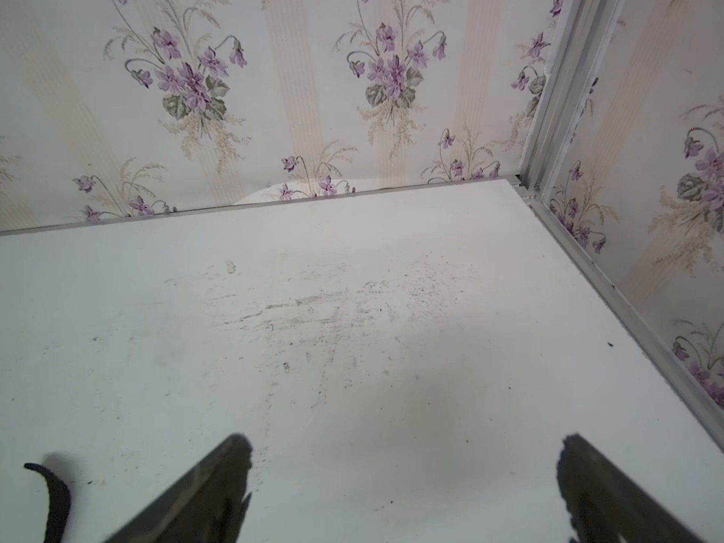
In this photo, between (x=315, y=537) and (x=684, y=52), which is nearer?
(x=315, y=537)

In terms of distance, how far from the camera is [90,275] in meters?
0.362

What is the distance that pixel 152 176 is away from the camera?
44.1 cm

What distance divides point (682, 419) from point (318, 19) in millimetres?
480

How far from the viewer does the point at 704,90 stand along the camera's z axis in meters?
0.238

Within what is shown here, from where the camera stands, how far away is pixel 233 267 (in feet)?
1.166

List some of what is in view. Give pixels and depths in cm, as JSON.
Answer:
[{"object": "black strap", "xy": [53, 499], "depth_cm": 21.7}]

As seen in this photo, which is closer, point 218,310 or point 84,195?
point 218,310

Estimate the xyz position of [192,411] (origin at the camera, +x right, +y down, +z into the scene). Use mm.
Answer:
(-124, 97, 251)

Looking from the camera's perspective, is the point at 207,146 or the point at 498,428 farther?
the point at 207,146

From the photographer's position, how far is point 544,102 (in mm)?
412

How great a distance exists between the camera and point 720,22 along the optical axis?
0.222 metres

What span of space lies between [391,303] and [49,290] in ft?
1.118

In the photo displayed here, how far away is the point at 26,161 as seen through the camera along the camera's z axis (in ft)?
1.350

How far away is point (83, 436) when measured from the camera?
0.809ft

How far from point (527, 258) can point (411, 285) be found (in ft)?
0.449

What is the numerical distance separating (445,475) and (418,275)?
6.80 inches

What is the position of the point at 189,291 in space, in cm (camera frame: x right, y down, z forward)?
(-16.8, 1.8, 33.5)
